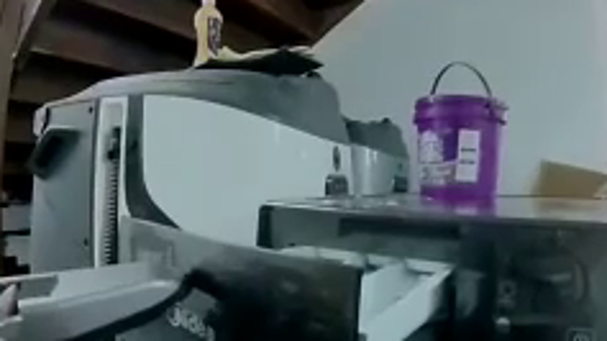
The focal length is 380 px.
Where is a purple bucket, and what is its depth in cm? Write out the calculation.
Location: (454, 147)
Edges: (418, 133), (500, 133)
Apparent size = 500 - 418 = 82 px
True size ~ 13.9 cm
Distance = focal length * true size / apparent size = 380 * 13.9 / 82 = 64.4 cm
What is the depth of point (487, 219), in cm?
25.6
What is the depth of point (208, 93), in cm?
61.4
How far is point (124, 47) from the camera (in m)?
1.47
